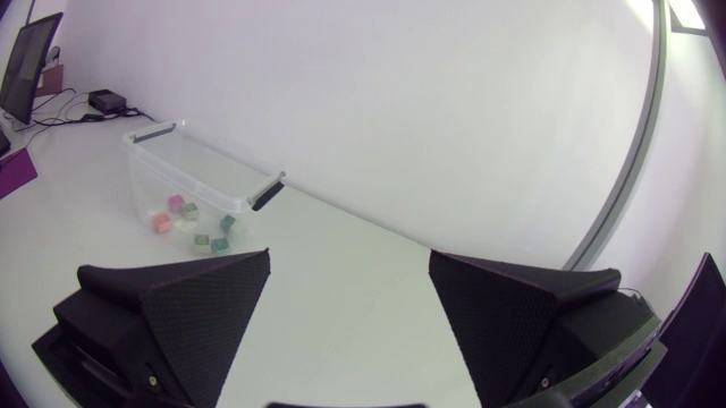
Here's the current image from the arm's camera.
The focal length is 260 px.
pixel <320, 185> depth estimate (inches) = 29.8
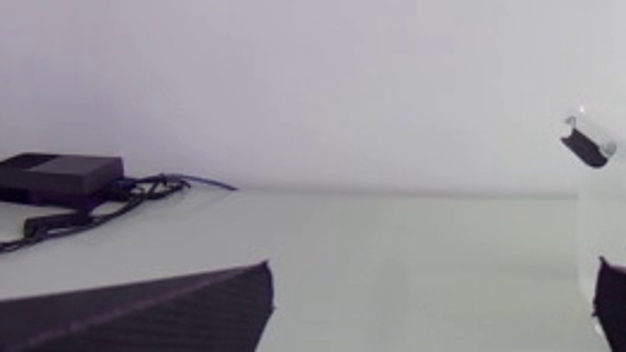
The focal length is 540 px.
pixel <213, 253> depth estimate (inches) = 24.5
